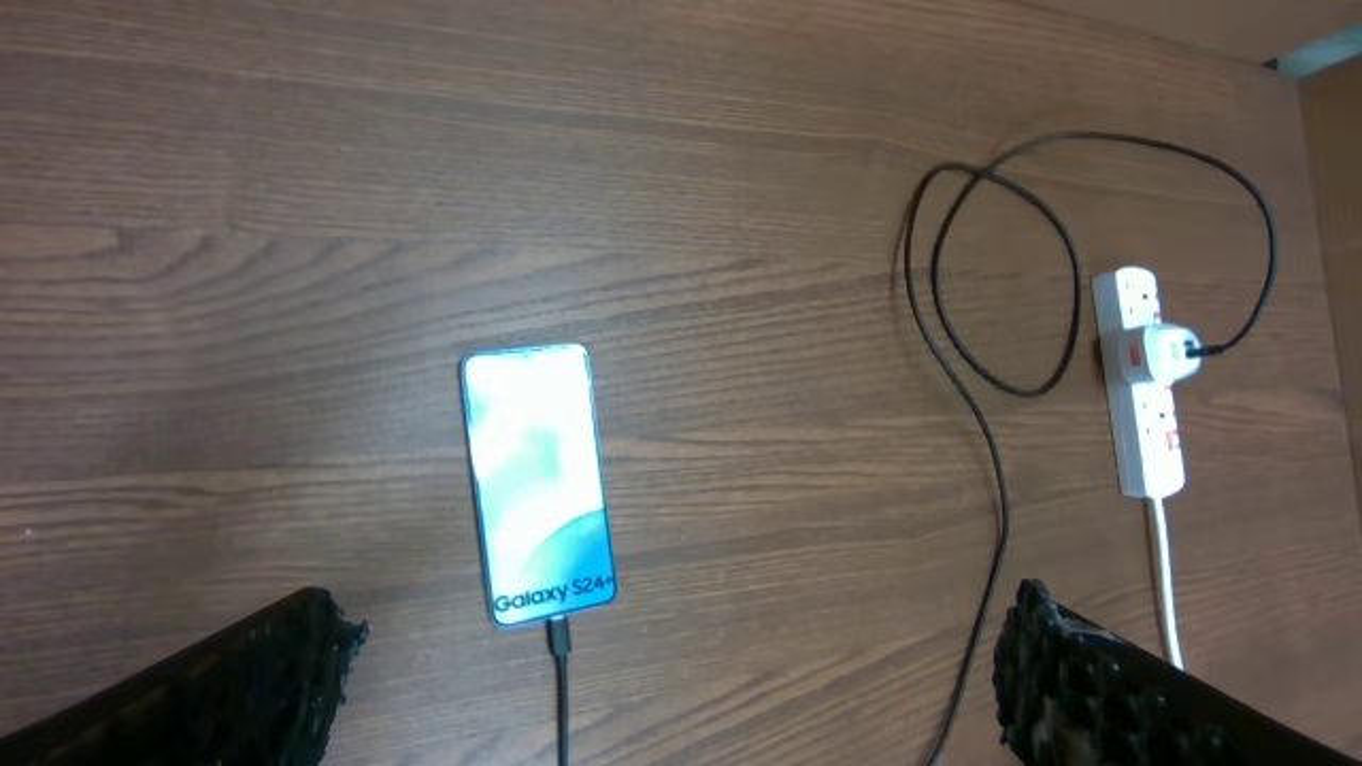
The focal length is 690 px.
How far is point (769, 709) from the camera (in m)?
0.463
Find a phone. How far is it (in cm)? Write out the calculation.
Location: (526, 384)
Endpoints: (521, 349), (555, 615)
Size in pixels = √((555 - 521)² + (615 - 349)²) = 268 px
Actual size ≈ 15.7 cm
Distance from the camera = focal length × actual size / size in pixels = 690 × 15.7 / 268 = 40.4 cm
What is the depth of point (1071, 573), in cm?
59.1
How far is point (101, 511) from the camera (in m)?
0.329
